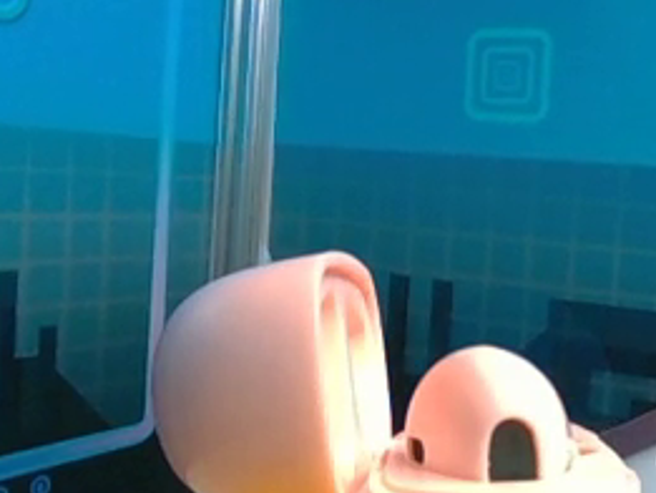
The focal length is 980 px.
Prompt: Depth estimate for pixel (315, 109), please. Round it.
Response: 90 cm.

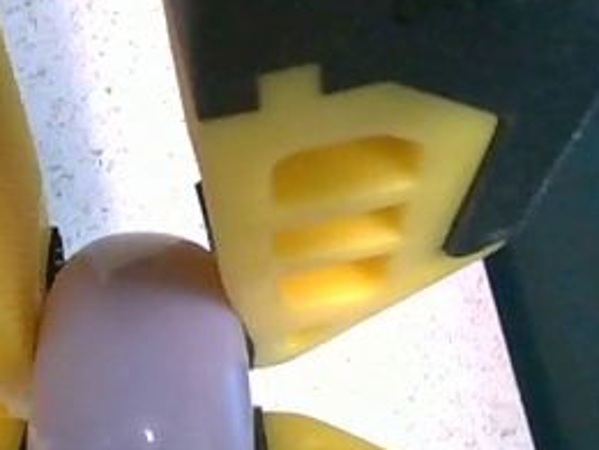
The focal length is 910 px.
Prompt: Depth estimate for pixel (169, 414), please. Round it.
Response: 8 cm.

